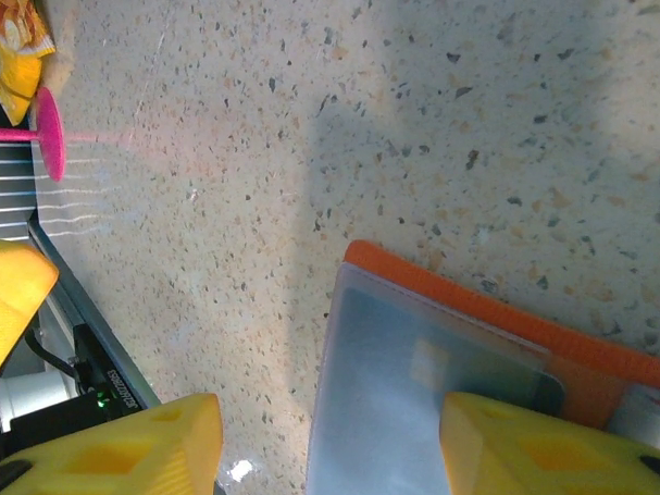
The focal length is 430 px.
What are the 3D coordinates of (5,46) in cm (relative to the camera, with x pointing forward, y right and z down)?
(31.6, -24.3, -15.1)

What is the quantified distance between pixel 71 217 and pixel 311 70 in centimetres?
30.6

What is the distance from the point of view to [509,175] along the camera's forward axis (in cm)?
8.6

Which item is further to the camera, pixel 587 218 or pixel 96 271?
pixel 96 271

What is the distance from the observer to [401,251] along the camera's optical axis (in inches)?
4.25

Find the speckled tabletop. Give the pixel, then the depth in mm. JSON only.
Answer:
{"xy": [302, 121], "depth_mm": 127}

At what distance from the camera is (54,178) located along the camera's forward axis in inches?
14.03

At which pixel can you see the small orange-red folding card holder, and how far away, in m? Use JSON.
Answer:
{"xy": [498, 308], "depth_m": 0.087}

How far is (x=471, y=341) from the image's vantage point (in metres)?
0.089

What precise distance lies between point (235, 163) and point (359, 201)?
6.2 centimetres

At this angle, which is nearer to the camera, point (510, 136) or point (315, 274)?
point (510, 136)

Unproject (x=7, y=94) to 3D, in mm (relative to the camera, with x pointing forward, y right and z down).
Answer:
(363, -279, -132)

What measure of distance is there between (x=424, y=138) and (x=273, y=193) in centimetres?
6.0

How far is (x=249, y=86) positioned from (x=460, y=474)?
0.128 m

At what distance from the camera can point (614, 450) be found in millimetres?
65

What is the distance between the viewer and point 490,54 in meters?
0.085

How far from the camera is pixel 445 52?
0.302 feet

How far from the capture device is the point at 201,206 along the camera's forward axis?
0.180 meters

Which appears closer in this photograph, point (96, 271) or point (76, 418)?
point (76, 418)
